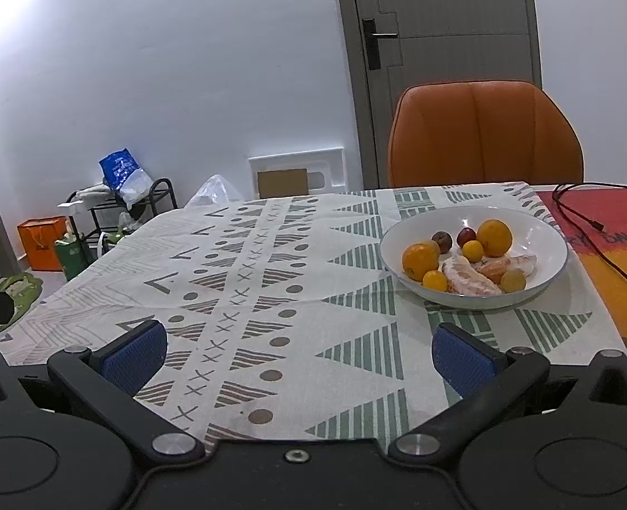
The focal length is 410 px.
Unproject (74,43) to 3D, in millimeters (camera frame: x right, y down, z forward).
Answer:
(-1316, -1147, 1801)

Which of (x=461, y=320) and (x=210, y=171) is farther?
(x=210, y=171)

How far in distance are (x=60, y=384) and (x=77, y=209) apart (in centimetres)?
229.2

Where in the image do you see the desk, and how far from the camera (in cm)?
[285, 303], 43.5 cm

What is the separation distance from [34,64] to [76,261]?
1238 mm

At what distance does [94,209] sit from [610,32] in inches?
100.23

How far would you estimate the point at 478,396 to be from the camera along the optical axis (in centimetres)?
7.2

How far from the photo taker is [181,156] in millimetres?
2015

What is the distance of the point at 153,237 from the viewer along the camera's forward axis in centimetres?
66.0

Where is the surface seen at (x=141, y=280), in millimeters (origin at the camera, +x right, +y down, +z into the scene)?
(-224, 36, 511)

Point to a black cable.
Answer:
(608, 258)

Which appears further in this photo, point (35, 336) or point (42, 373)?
point (35, 336)

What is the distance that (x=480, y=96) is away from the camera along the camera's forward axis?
0.879 metres

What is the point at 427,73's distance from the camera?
1.645 m

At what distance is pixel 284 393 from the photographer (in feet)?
1.032

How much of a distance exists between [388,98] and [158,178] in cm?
124.8

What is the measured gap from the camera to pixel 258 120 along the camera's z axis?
187.1 cm

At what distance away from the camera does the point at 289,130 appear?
1.870 meters

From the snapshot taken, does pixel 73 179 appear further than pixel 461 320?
Yes
